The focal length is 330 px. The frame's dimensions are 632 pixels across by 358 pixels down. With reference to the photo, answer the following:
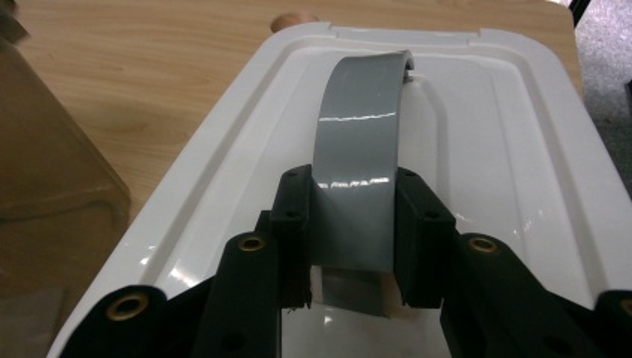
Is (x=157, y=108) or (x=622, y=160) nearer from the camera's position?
(x=157, y=108)

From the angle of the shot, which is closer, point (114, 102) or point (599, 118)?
point (114, 102)

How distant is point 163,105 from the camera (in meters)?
0.276

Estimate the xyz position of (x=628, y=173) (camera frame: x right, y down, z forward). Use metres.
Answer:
(0.854, -0.013, 0.880)

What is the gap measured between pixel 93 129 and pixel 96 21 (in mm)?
188

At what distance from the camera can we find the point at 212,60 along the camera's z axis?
306mm

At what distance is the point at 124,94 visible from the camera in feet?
0.949

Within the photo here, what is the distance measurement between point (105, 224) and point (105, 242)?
0.037 feet

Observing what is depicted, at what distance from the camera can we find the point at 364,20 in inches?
12.59

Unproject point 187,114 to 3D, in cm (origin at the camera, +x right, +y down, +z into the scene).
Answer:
(-10.6, -5.3, 26.7)

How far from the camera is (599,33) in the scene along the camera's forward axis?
1.211 meters

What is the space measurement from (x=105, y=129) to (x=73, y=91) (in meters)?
0.073

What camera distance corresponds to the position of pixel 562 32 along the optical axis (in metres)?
0.280

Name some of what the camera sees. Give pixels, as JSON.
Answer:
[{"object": "white lid", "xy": [477, 140]}, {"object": "shiny grey handle", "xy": [361, 149]}]

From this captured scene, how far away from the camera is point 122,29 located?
0.355m

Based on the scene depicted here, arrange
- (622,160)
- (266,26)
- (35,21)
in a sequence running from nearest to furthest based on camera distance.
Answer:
(266,26) → (35,21) → (622,160)

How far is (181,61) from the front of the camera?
1.016ft

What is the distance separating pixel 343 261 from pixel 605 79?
1432 millimetres
